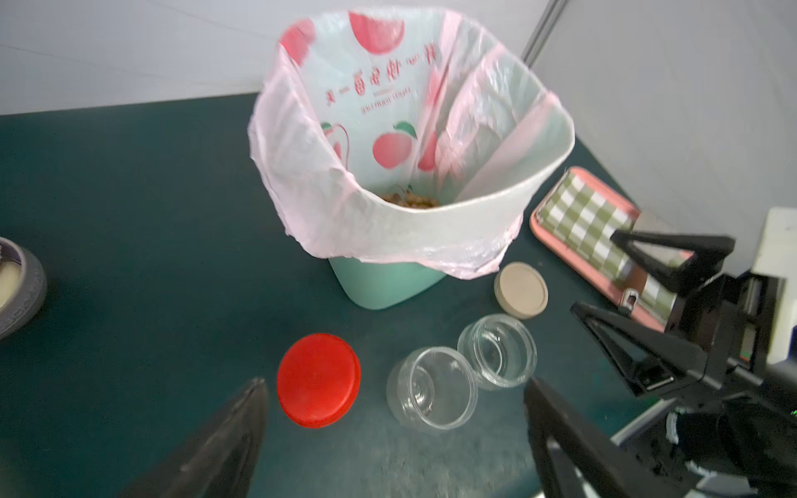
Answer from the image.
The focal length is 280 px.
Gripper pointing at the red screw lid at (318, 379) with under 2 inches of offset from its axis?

No

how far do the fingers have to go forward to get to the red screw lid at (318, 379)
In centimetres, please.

9.4 centimetres

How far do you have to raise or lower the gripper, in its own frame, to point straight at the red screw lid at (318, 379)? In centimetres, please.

Down 11.2 centimetres

